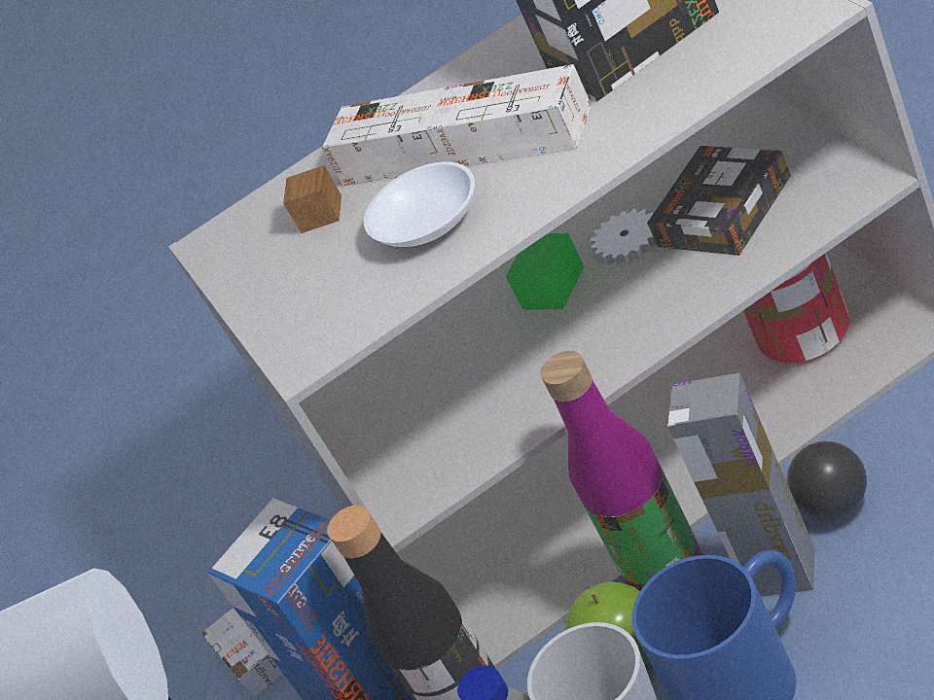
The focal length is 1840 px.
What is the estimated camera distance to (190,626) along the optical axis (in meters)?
1.52

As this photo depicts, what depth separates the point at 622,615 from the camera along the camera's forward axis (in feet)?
4.16

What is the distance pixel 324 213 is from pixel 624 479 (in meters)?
0.28

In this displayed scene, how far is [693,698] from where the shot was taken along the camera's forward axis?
1.20 metres

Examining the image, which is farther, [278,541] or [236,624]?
[236,624]

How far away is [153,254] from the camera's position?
196.8 cm

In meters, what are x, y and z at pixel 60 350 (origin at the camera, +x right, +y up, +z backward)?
(-0.420, -0.001, -1.903)

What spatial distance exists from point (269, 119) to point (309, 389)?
3.165 ft

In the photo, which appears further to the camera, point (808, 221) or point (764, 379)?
point (764, 379)

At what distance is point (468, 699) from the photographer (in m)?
1.17

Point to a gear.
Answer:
[623,238]

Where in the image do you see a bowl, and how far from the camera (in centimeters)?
(420, 204), 125.5 centimeters

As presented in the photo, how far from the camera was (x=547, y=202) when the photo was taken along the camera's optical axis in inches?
47.45

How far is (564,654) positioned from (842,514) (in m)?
0.24

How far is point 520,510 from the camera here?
4.771 ft

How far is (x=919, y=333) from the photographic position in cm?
142.0

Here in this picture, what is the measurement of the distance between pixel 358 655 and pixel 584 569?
0.20m

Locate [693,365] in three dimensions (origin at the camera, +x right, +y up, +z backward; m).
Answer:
(0.184, -0.012, -1.496)

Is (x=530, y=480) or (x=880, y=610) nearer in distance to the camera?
(x=880, y=610)
